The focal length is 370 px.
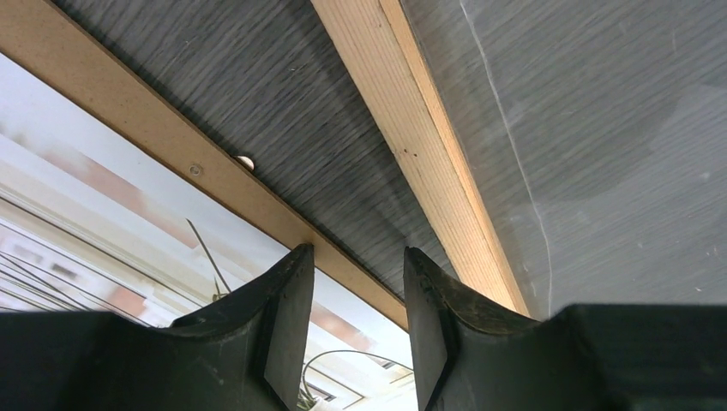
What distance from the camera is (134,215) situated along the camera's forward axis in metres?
0.14

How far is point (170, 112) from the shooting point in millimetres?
119

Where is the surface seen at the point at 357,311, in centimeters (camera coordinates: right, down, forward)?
(-0.3, 4.7, 16.7)

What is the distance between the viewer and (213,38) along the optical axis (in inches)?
4.36

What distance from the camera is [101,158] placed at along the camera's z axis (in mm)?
127

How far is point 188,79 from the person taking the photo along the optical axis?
0.12 m

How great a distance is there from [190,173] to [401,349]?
4.97 inches

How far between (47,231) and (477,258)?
0.556ft

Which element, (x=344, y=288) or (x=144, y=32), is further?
(x=344, y=288)

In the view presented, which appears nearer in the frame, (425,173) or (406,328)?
(425,173)

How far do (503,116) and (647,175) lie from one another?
6.2 centimetres

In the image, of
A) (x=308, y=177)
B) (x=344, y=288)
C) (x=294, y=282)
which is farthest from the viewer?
(x=344, y=288)

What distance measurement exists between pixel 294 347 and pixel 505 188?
0.09 metres

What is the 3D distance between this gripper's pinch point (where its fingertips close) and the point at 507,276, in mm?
65

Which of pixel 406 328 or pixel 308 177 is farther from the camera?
pixel 406 328

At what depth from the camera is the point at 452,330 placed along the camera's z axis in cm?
7.0

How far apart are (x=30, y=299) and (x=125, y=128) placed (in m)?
0.11

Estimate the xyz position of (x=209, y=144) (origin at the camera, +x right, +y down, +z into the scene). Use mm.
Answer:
(-52, -22, 125)

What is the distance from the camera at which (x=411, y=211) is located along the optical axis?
144 mm

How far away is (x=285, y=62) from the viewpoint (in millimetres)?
114

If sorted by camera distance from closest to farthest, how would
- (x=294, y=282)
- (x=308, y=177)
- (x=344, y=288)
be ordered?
(x=294, y=282) < (x=308, y=177) < (x=344, y=288)

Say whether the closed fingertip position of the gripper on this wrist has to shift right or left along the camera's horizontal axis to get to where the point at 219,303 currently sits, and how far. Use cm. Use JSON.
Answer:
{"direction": "left", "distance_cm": 3.2}

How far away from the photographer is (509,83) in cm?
11.8

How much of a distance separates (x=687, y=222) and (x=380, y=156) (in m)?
0.13

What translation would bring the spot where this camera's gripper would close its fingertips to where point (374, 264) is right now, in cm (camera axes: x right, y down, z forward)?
(0.7, 0.6, 0.9)

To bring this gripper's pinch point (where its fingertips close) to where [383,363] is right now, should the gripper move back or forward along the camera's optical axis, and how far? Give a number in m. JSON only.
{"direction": "forward", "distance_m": 0.039}

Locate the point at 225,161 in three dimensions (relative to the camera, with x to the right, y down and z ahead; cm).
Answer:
(-4.8, -1.6, 12.9)
